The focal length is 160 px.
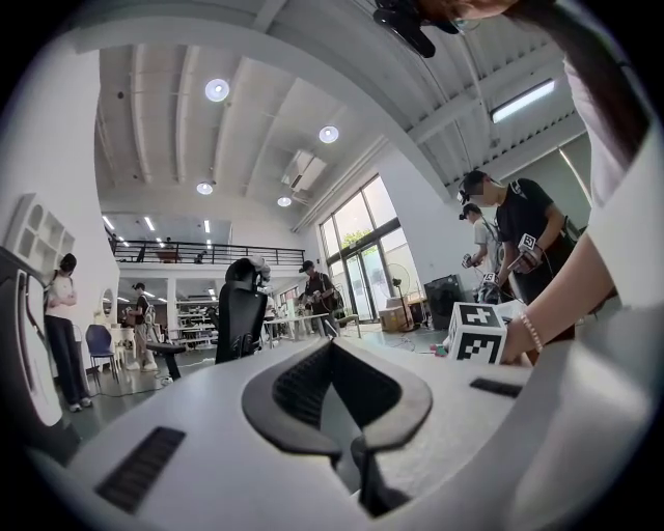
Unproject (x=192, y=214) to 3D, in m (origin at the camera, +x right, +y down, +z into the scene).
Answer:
(-5.139, -1.821, 4.548)

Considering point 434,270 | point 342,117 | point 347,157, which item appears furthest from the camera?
point 347,157

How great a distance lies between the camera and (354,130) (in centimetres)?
397.5

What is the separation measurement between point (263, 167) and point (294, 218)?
9.340ft

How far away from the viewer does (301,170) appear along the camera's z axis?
4535 millimetres

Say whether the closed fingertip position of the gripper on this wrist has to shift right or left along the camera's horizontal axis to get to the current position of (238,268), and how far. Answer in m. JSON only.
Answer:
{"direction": "left", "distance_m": 0.518}

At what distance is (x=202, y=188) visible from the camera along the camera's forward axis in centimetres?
377.8

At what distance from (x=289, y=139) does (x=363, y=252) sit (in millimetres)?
4476

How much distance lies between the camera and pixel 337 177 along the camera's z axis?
511.3 centimetres

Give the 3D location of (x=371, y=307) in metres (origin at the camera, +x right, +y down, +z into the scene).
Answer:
(1.353, 1.478, 5.008)

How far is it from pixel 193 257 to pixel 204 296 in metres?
1.50

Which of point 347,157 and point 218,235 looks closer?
point 347,157

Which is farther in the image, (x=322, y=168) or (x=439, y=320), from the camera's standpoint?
(x=322, y=168)

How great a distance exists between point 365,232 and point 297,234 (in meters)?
3.51

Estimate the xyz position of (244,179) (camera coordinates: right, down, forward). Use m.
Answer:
(-3.390, -3.260, 5.248)

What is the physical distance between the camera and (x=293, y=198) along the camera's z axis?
631.1cm

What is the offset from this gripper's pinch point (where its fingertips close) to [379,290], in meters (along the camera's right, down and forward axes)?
(1.514, 0.829, 4.697)

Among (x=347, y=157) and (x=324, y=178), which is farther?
(x=324, y=178)

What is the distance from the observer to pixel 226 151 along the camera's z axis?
3.96 m

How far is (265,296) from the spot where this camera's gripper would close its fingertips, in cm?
108.6

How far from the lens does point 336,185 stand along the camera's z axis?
17.012ft

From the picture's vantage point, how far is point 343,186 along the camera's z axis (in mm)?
5328

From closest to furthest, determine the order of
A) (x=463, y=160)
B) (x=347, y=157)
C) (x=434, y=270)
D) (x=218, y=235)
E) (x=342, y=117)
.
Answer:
1. (x=463, y=160)
2. (x=434, y=270)
3. (x=342, y=117)
4. (x=347, y=157)
5. (x=218, y=235)

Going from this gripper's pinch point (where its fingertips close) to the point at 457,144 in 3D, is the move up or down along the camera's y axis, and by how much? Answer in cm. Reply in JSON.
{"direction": "up", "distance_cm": 194.1}

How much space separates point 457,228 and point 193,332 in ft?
27.15

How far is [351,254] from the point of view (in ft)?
18.85

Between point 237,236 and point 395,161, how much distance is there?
6058mm
